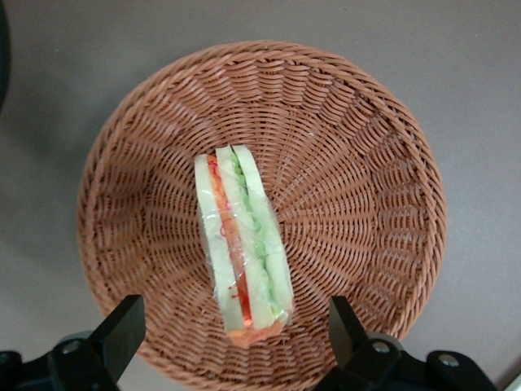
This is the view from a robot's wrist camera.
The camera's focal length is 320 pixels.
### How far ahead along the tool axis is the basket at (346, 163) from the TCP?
13.1cm in the pointing direction.

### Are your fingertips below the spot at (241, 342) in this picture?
No.

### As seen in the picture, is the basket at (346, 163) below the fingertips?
No.

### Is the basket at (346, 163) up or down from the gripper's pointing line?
You'd move up.

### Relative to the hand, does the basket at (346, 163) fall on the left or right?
I'd say right.

